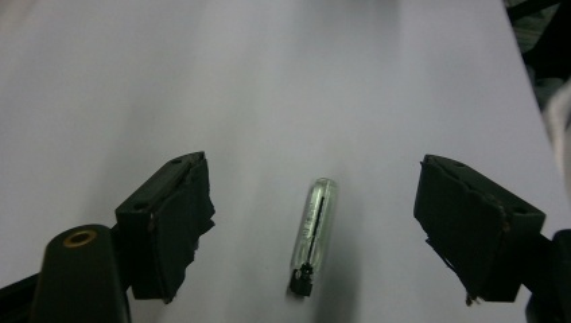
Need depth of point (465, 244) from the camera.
7.5 cm.
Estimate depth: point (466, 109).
17.7 cm.
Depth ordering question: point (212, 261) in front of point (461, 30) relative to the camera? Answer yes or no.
Yes.
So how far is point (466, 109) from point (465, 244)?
13.1 cm.
